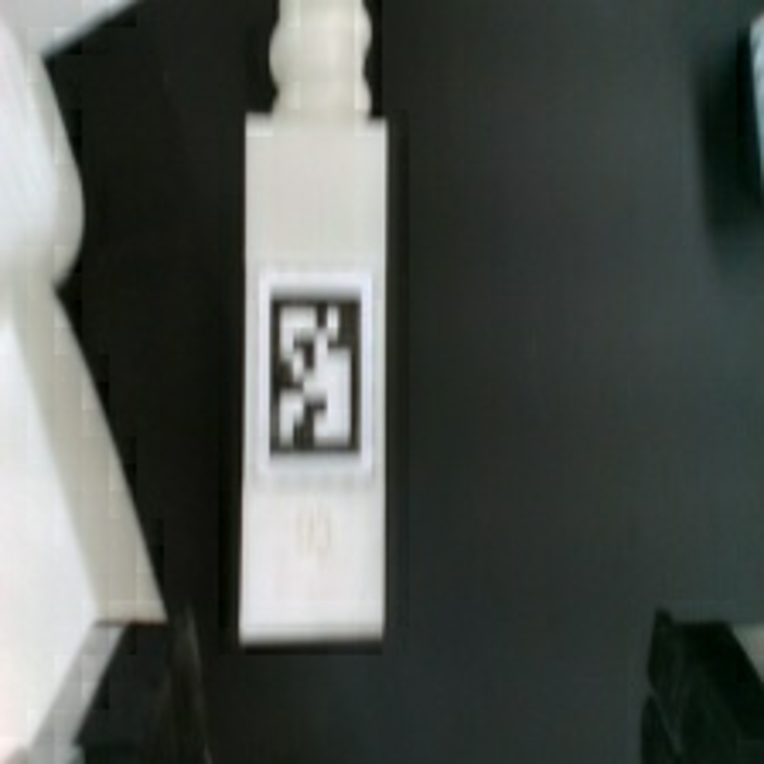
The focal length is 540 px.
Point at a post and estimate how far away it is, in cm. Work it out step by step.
Location: (315, 513)
Edge pixels: (245, 321), (382, 322)
Apparent span = √((382 − 245)² + (322 − 321)²) = 137 px
Real span ≈ 2.9 cm
Distance from the camera = focal length × real span / apparent span = 540 × 2.9 / 137 = 11.4 cm
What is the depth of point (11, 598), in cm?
11.2
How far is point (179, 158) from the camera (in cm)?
14.6
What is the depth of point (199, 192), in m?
0.15
